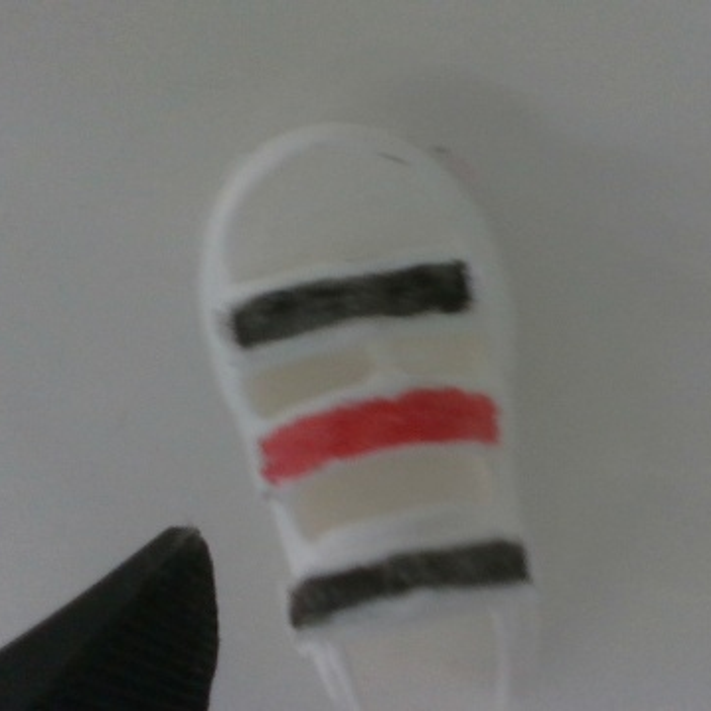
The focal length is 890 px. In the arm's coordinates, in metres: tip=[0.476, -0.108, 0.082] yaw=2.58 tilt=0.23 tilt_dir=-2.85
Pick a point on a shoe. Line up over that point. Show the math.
Shoe: pixel (366, 453)
Spot straight below the gripper: (445, 518)
Error right in the picture ≈ -0.013 m
Error up in the picture ≈ 0.011 m
Picture right, in the arm's axes = (cos(yaw), sin(yaw)) = (cos(2.58), sin(2.58)) = (-0.846, 0.533)
Picture up, in the arm's axes = (-sin(yaw), cos(yaw)) = (-0.533, -0.846)
Move = error right × picture right + error up × picture up = -0.013 × (-0.846, 0.533) + 0.011 × (-0.533, -0.846) = (0.005, -0.016) m
New position = tip + move = (0.476, -0.108) + (0.005, -0.016) = (0.481, -0.124) m
Length of the move = √(0.005² + (-0.016)²) = 0.017 m
Lined up before the move (within 0.02 m)? 0.017 < 0.02, so yes
